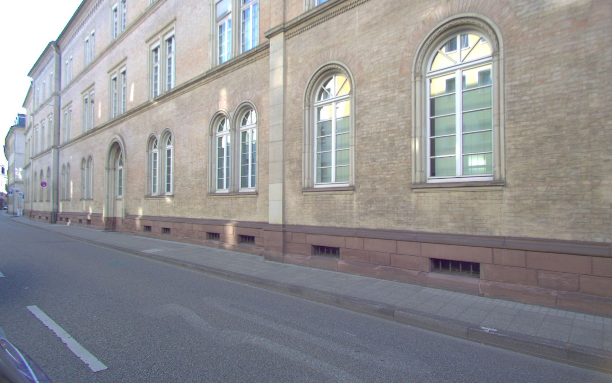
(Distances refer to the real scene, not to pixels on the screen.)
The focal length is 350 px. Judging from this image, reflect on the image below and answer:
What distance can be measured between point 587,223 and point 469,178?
5.65ft

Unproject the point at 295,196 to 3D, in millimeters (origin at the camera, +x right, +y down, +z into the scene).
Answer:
(-274, 115, 8623)

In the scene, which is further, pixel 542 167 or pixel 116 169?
pixel 116 169

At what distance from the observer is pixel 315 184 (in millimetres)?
8431

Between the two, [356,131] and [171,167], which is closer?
[356,131]

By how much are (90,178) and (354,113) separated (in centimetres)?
2101

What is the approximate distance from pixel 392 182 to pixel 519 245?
2.39 metres

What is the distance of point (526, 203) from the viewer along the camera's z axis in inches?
207

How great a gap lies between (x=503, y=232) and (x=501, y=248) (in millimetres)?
276

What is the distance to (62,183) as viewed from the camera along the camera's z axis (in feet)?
87.6

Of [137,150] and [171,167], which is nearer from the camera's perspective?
[171,167]

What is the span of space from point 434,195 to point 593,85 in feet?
8.60

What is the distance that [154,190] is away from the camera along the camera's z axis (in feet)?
52.0

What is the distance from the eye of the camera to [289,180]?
874 cm

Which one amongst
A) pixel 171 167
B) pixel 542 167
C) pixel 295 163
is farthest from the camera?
pixel 171 167

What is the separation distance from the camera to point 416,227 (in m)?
6.43

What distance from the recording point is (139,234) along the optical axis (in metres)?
15.5

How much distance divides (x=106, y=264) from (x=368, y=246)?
6.93 meters

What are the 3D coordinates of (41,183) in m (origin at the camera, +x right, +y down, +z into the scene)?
(-23.93, -0.67, 30.93)

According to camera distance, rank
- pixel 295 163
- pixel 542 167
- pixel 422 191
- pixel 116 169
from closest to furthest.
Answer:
pixel 542 167
pixel 422 191
pixel 295 163
pixel 116 169

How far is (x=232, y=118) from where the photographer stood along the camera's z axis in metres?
11.1

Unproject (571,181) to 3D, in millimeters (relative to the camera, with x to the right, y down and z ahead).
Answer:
(3716, -138, 4878)

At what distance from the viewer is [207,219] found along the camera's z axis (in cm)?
1195
